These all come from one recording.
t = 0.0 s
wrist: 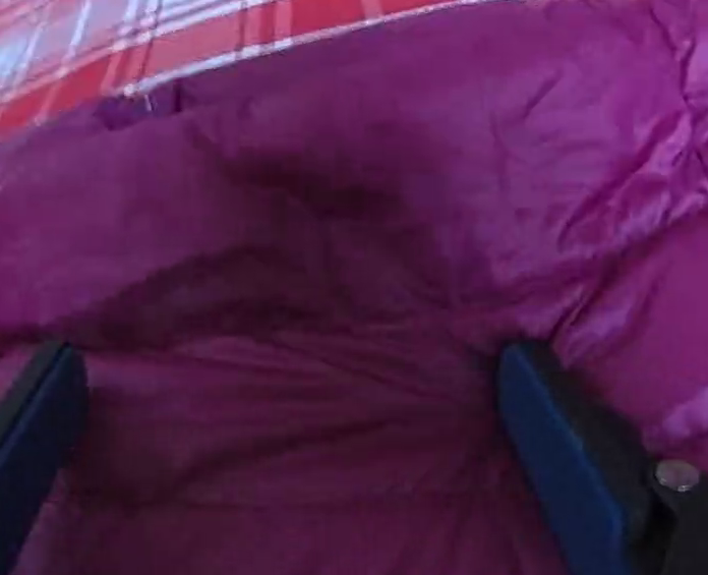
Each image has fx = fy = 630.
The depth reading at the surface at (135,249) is 13.2 cm.
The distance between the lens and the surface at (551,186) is 12.6 cm.
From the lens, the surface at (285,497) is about 11.4 cm away.
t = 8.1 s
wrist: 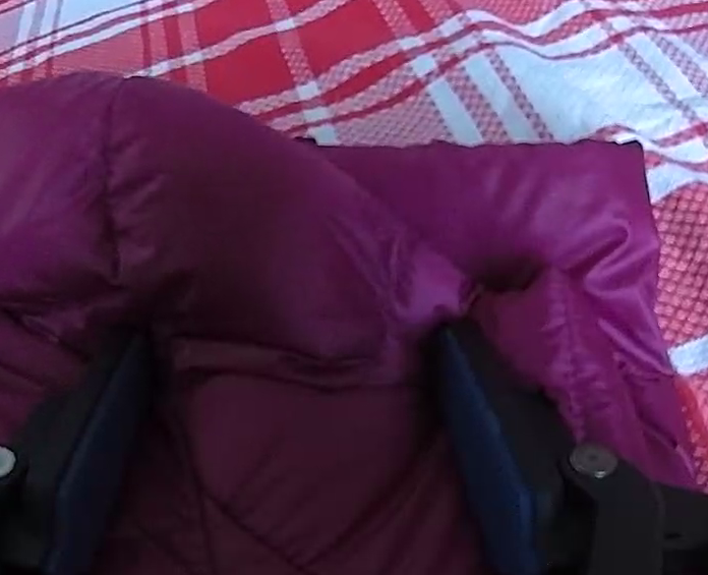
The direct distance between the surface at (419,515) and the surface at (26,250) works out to 8.8 cm.
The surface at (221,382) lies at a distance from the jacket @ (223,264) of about 2.2 cm.
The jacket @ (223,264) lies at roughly 10.8 cm from the camera.
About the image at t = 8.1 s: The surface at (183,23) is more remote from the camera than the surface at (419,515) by 13.6 cm.
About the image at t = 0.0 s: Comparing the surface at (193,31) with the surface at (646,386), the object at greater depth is the surface at (193,31).
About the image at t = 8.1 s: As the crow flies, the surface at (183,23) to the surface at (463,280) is 18.5 cm.
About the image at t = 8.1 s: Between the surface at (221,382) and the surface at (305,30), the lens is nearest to the surface at (221,382).
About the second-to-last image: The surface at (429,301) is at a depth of 13.0 cm.
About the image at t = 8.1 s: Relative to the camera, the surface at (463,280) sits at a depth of 12.3 cm.
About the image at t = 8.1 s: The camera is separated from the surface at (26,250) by 11.0 cm.
